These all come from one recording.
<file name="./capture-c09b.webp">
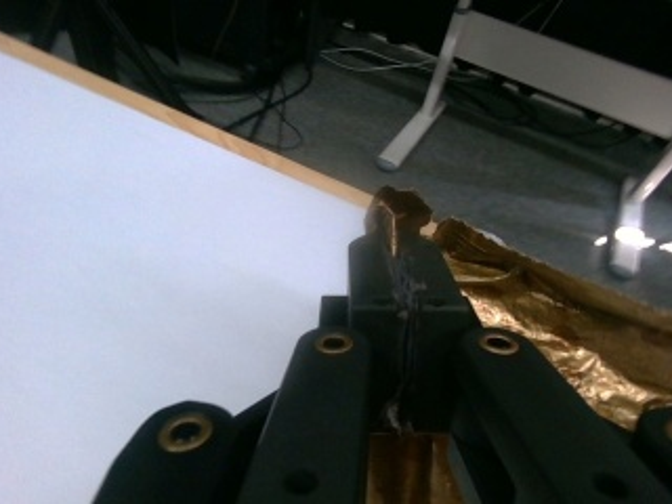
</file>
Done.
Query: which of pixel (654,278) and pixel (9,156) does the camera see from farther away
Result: Pixel (654,278).
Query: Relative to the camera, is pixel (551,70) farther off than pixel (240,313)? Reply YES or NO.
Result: YES
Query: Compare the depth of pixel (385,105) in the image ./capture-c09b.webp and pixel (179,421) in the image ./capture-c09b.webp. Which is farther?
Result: pixel (385,105) in the image ./capture-c09b.webp
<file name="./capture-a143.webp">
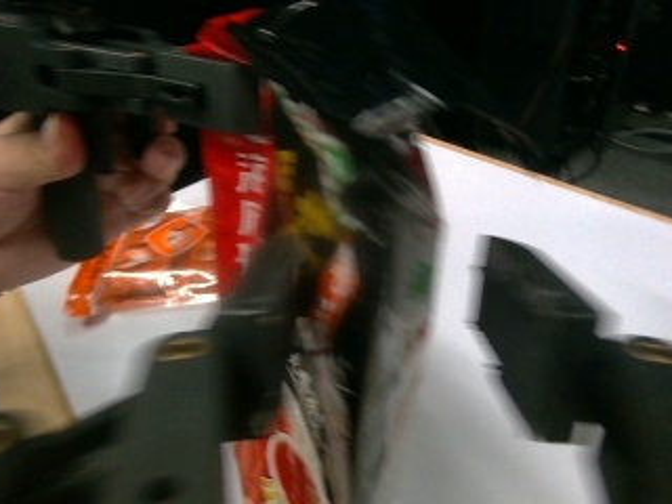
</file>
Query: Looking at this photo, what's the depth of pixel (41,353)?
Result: Around 0.42 m.
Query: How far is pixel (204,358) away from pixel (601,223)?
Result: Around 0.47 m, point to point.
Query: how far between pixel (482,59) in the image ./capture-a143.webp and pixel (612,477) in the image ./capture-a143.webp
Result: Looks like 1.65 m.
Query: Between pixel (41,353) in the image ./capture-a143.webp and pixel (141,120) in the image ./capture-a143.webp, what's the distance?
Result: Somewhere around 0.32 m.
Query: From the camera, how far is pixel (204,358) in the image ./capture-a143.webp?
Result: Roughly 0.07 m.
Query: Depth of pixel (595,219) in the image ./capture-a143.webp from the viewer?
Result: 0.45 m.
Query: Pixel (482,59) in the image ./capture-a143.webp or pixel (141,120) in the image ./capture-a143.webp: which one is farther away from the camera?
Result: pixel (482,59) in the image ./capture-a143.webp
